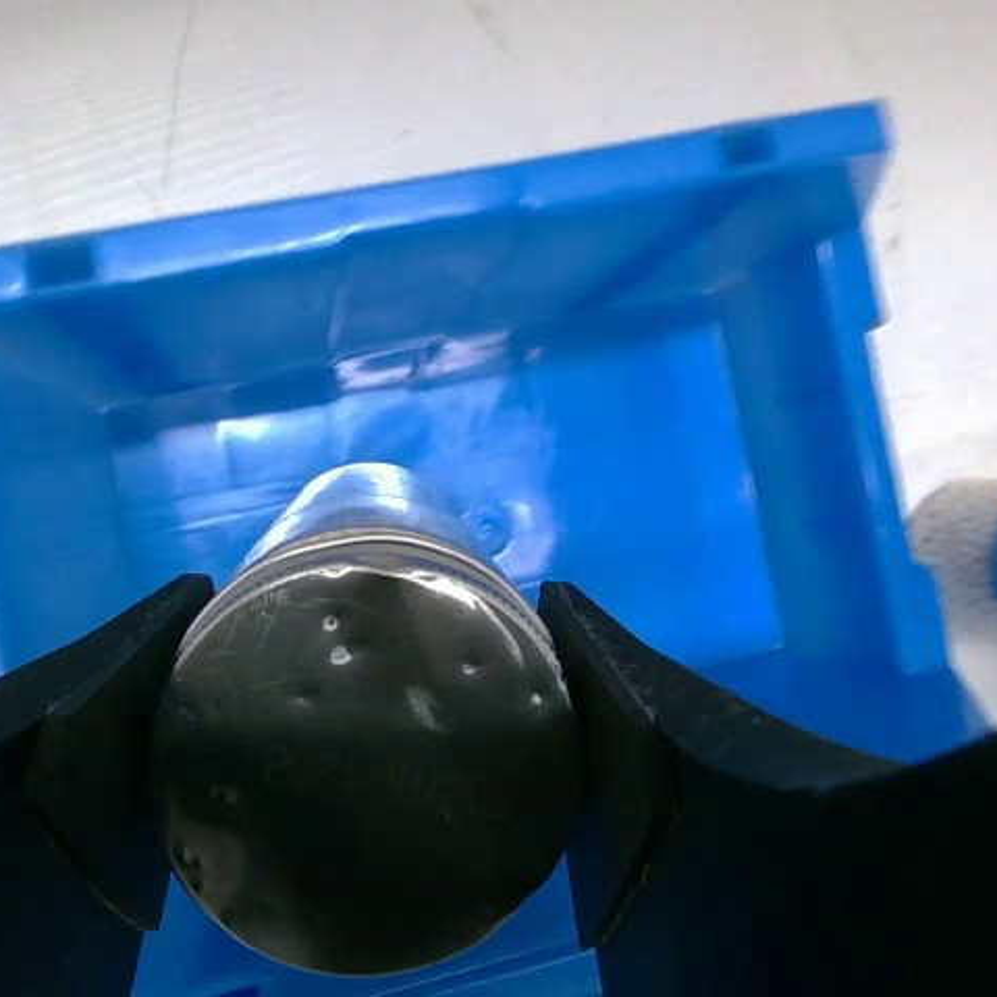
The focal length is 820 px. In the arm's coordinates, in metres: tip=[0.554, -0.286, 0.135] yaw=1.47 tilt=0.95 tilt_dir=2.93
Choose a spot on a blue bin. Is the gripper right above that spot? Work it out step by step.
Blue bin: at (379, 198)
Going straight down, the gripper lands at: (374, 597)
Error right in the image ≈ 0.001 m
Error up in the image ≈ 0.077 m
Image right, in the arm's axes = (cos(yaw), sin(yaw)) = (cos(1.47), sin(1.47)) = (0.101, 0.995)
Image up, in the arm's axes = (-sin(yaw), cos(yaw)) = (-0.995, 0.101)
Move = error right × image right + error up × image up = 0.001 × (0.101, 0.995) + 0.077 × (-0.995, 0.101) = (-0.077, 0.009) m
Target = tip + move = (0.554, -0.286) + (-0.077, 0.009) = (0.477, -0.277) m
Length of the move = √((-0.077)² + 0.009²) = 0.078 m
Lined up (within 0.02 m)? 0.078 ≥ 0.02, so no
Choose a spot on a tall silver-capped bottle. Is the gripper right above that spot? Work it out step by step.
Tall silver-capped bottle: at (362, 773)
Going straight down, the gripper lands at: (374, 597)
Error right in the image ≈ -0.006 m
Error up in the image ≈ -0.019 m
Image right, in the arm's axes = (cos(yaw), sin(yaw)) = (cos(1.47), sin(1.47)) = (0.101, 0.995)
Image up, in the arm's axes = (-sin(yaw), cos(yaw)) = (-0.995, 0.101)
Move = error right × image right + error up × image up = -0.006 × (0.101, 0.995) + (-0.019) × (-0.995, 0.101) = (0.018, -0.008) m
Target = tip + move = (0.554, -0.286) + (0.018, -0.008) = (0.572, -0.294) m
Length of the move = √(0.018² + (-0.008)²) = 0.01970 m
Lined up (within 0.02 m)? 0.01970 < 0.02, so yes
